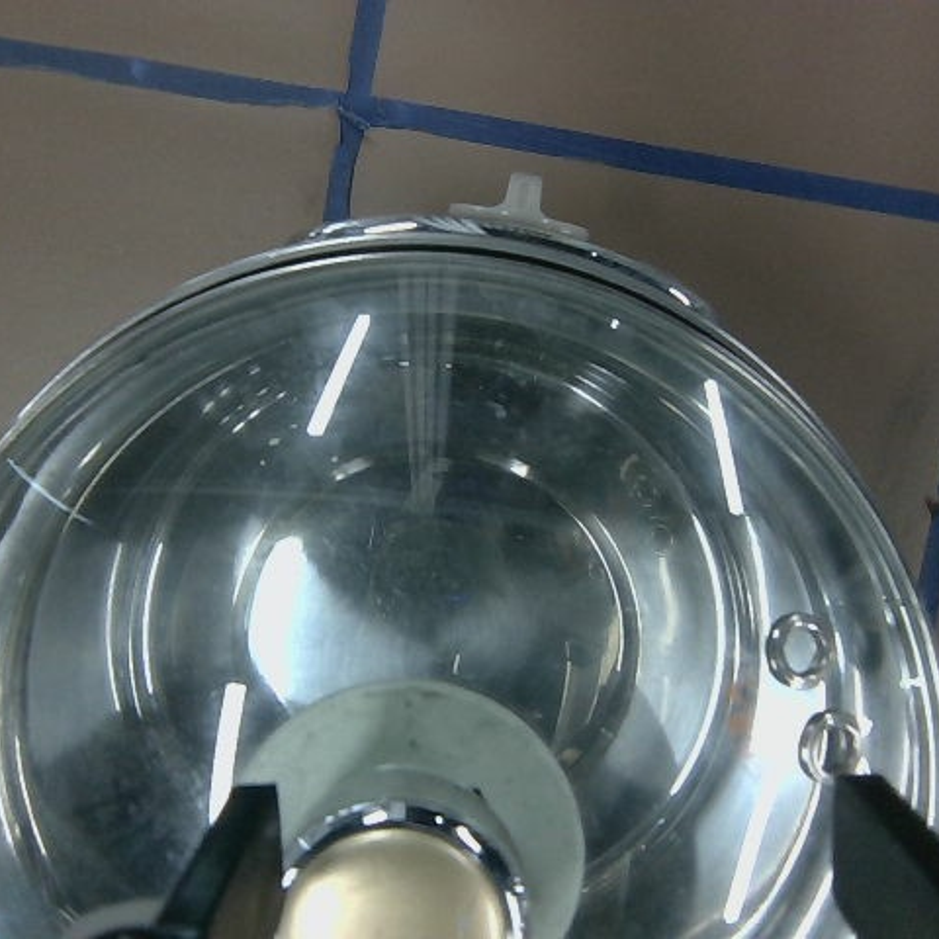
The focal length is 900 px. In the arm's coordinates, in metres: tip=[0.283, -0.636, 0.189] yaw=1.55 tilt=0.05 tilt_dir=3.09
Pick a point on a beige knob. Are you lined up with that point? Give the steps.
Beige knob: pixel (400, 869)
Spot straight below the gripper: (547, 776)
Error right in the picture ~ -0.026 m
Error up in the picture ~ -0.005 m
Picture right, in the arm's axes = (cos(yaw), sin(yaw)) = (cos(1.55), sin(1.55)) = (0.021, 1.000)
Picture up, in the arm's axes = (-sin(yaw), cos(yaw)) = (-1.000, 0.021)
Move = error right * picture right + error up * picture up = -0.026 * (0.021, 1.000) + (-0.005) * (-1.000, 0.021) = (0.004, -0.026) m
New position = tip + move = (0.283, -0.636) + (0.004, -0.026) = (0.287, -0.662) m
Distance to move = sqrt(0.004**2 + (-0.026)**2) = 0.026 m
Lined up (within 0.02 m)? 0.026 >= 0.02, so no
